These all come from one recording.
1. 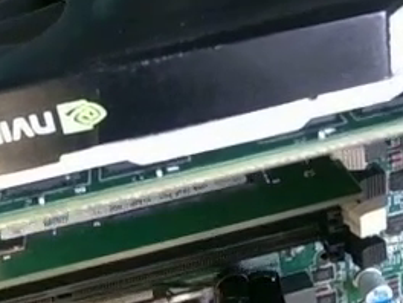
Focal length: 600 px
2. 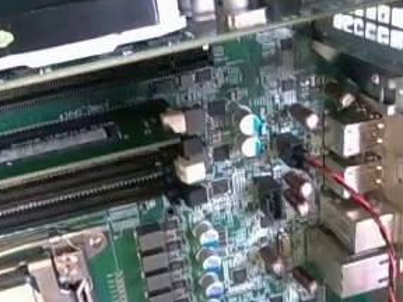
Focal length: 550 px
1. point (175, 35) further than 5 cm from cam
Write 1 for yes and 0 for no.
1
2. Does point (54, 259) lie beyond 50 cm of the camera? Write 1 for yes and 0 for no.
0
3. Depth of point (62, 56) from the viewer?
11.5 cm
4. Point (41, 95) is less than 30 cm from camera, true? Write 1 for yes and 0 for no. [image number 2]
1
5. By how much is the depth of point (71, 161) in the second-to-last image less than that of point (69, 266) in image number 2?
14.6 cm
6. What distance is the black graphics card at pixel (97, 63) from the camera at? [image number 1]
6.0 cm
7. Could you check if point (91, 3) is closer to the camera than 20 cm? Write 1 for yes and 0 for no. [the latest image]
1
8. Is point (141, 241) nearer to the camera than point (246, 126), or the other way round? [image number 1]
Point (246, 126)
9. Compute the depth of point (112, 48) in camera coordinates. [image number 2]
11.8 cm
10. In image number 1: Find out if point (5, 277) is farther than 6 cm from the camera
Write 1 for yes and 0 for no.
1
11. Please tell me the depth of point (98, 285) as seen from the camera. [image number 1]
15.9 cm
